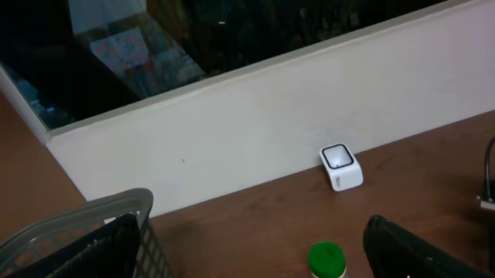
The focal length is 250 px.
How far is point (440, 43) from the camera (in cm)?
71.5
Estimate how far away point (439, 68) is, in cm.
74.3
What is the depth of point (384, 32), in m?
0.690
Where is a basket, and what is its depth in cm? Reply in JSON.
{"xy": [57, 231], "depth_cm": 47.8}
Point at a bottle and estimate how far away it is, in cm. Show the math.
Position in the image: (326, 255)
Edges: (308, 259), (344, 259)
Size in the image = 344 - 308 = 36 px
True size ≈ 6.3 cm
Distance = focal length * true size / size in the image = 250 * 6.3 / 36 = 43.8 cm
